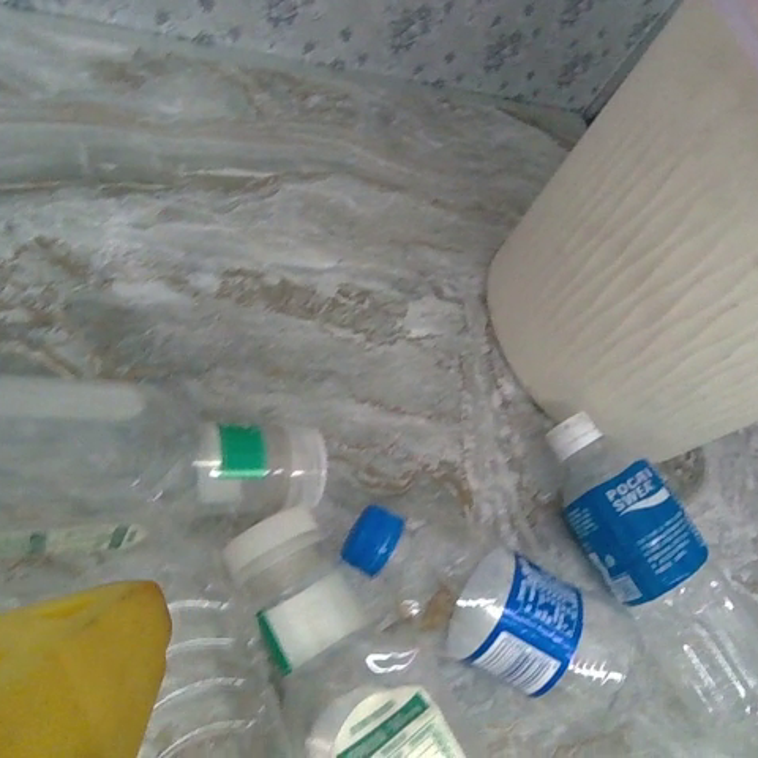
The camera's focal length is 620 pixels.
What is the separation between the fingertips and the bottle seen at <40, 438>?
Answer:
roughly 9.9 inches
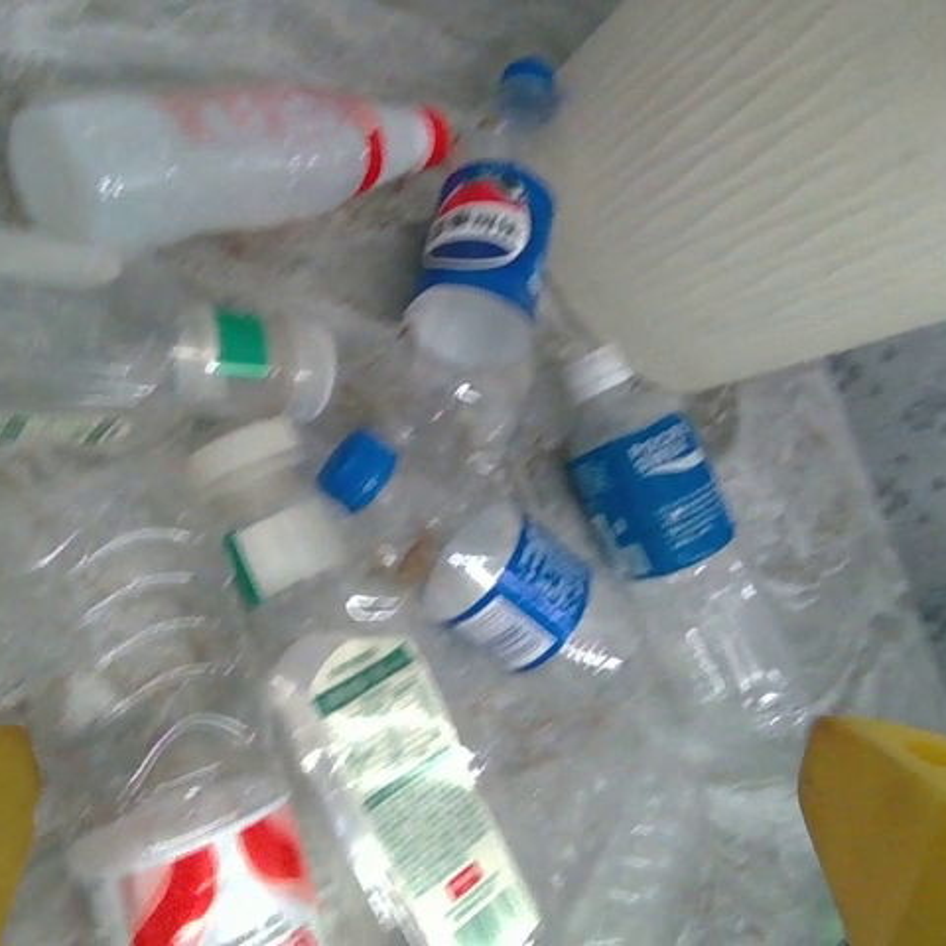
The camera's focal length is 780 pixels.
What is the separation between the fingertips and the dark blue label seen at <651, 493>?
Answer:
roughly 11.7 inches
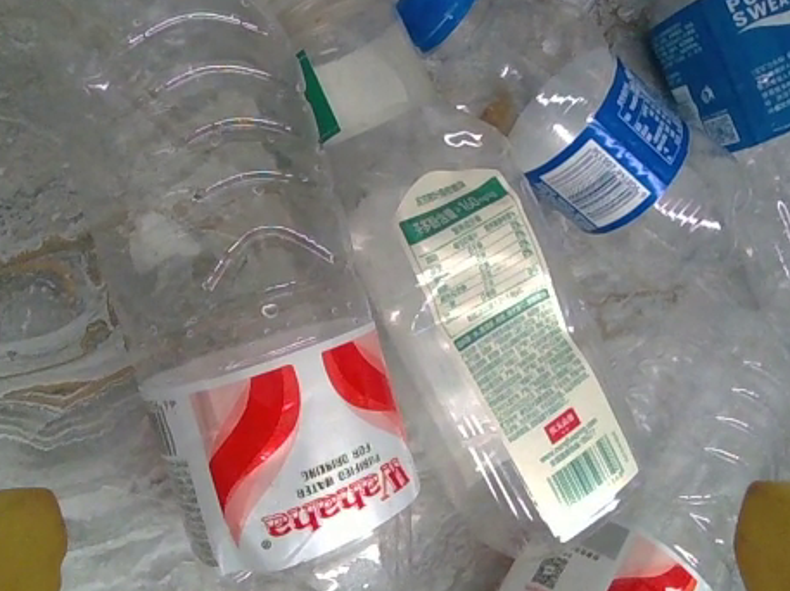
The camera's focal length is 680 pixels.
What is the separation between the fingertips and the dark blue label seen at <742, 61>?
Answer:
roughly 11.1 inches
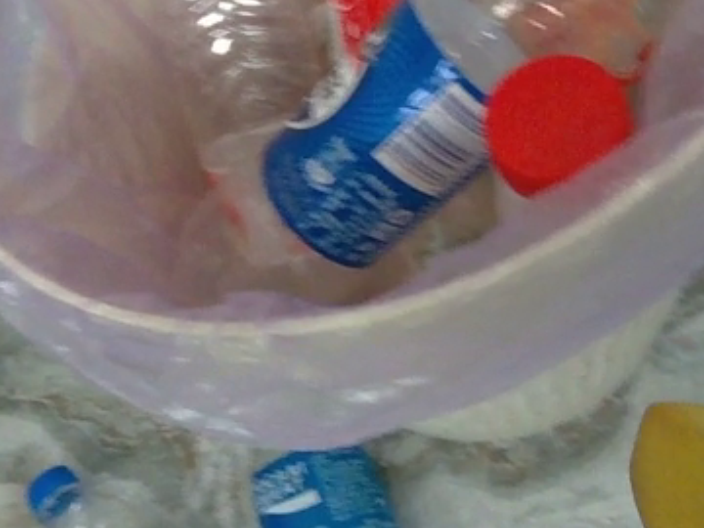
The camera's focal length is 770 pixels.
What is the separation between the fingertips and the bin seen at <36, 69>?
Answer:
roughly 8.1 inches
